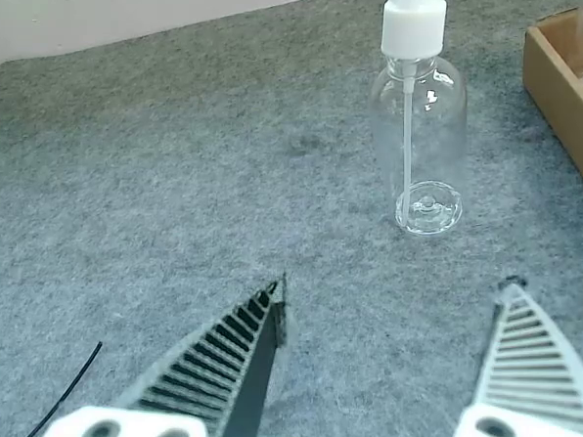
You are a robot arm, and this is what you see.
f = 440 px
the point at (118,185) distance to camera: 0.344m.
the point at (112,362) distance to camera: 0.252m.
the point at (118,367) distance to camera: 0.250m.
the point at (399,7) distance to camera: 0.156m.
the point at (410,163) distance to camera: 0.198m.
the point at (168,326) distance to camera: 0.256m.
